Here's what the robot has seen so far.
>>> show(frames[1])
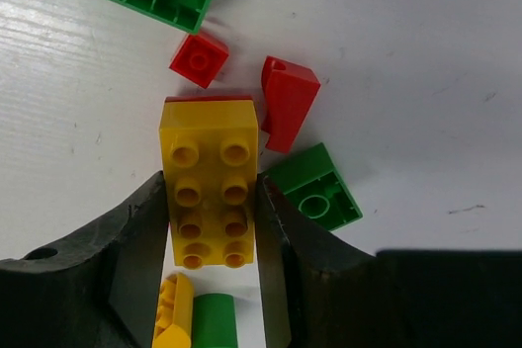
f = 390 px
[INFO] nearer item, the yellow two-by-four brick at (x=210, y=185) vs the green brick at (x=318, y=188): the yellow two-by-four brick
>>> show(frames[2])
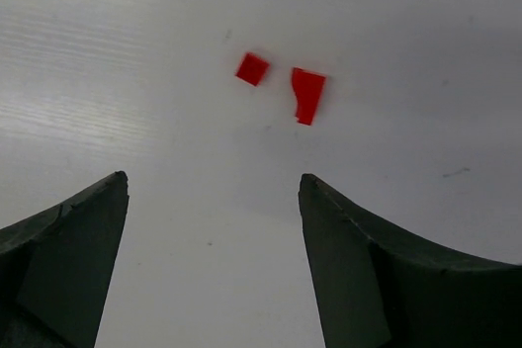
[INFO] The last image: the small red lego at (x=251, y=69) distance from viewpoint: 24 cm
